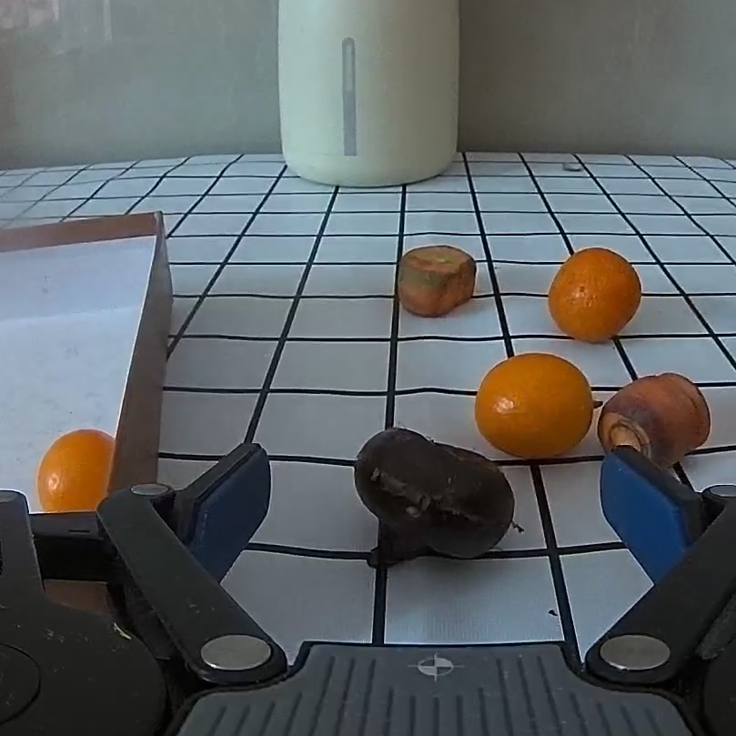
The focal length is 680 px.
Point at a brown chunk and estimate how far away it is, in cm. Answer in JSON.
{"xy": [435, 281], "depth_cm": 28.6}
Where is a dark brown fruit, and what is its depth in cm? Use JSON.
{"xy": [435, 490], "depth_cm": 15.5}
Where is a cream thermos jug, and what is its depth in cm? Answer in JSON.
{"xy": [367, 19], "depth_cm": 40.9}
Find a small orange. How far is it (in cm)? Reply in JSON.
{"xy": [75, 470], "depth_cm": 15.3}
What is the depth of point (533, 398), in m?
0.20
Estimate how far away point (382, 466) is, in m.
0.16
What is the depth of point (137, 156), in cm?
56.3
